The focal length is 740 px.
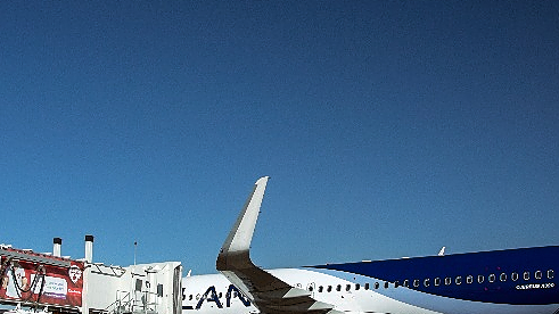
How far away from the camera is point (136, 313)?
28.5 m

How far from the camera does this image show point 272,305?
2323 cm

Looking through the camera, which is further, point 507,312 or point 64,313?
point 64,313

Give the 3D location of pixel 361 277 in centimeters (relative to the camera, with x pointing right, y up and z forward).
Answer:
(288, -425, 2619)

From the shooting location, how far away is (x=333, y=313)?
23.5 meters

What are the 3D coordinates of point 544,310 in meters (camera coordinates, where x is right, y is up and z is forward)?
(7.99, -4.64, 22.60)

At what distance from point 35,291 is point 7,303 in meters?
1.29

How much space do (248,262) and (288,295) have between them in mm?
2332

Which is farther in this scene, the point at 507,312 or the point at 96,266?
the point at 96,266

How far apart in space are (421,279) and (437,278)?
56cm

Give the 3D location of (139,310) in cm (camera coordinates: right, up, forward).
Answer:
(-549, -600, 2870)

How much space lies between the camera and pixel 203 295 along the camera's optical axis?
30.0m

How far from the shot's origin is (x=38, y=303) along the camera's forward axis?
25609 millimetres

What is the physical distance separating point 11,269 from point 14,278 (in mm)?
328

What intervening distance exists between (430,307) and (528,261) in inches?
137

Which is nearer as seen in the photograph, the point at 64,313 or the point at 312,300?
the point at 312,300

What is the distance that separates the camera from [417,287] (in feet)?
81.4

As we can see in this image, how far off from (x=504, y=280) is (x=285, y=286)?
270 inches

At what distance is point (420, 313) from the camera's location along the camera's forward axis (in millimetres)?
24540

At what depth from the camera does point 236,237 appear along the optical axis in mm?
19831

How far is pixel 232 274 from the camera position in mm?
22183
